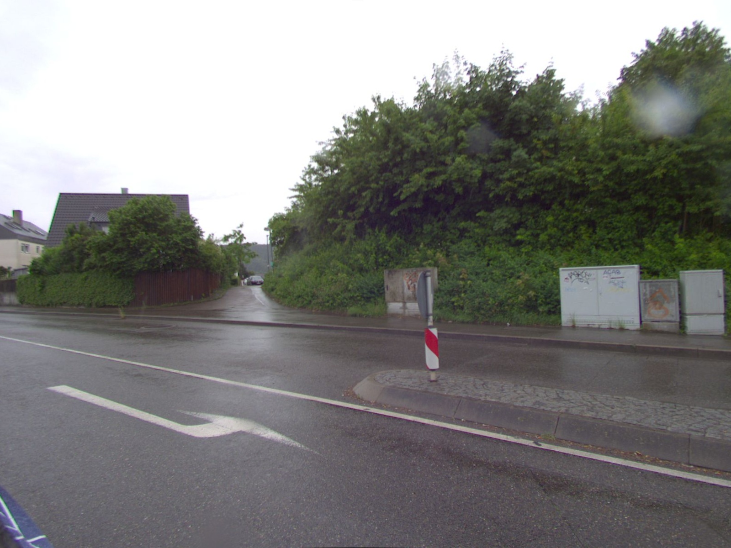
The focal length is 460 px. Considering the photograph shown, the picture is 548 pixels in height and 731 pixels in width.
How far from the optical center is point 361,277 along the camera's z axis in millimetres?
16547

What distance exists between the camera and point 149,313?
20.2 metres

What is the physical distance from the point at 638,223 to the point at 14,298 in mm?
35263

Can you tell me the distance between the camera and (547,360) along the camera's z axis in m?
12.5

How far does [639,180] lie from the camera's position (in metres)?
13.7

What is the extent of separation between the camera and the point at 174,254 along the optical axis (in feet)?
72.3

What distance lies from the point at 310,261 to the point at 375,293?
556 cm

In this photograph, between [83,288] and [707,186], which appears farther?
[83,288]

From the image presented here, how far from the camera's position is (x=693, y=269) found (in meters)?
12.9

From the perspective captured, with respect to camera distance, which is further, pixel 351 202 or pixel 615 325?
pixel 351 202

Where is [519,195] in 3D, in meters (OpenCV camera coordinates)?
(5.16, -2.57, 15.33)

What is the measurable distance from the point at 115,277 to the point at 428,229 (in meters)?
16.1

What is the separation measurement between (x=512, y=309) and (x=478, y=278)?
1.61m

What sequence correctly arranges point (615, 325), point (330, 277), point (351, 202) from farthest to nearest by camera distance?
1. point (351, 202)
2. point (330, 277)
3. point (615, 325)

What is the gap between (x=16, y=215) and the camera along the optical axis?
63.4 m

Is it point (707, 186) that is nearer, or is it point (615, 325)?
point (615, 325)

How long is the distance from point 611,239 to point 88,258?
970 inches

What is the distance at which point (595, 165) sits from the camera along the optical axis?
14.2 metres

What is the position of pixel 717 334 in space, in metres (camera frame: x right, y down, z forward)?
(8.01, 1.35, 10.44)

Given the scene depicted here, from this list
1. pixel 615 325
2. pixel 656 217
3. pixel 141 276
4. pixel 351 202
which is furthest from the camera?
pixel 141 276

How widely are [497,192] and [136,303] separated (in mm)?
18020

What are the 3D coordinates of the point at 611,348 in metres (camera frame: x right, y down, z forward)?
(4.96, 1.46, 9.25)

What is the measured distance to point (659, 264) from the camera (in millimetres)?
13116
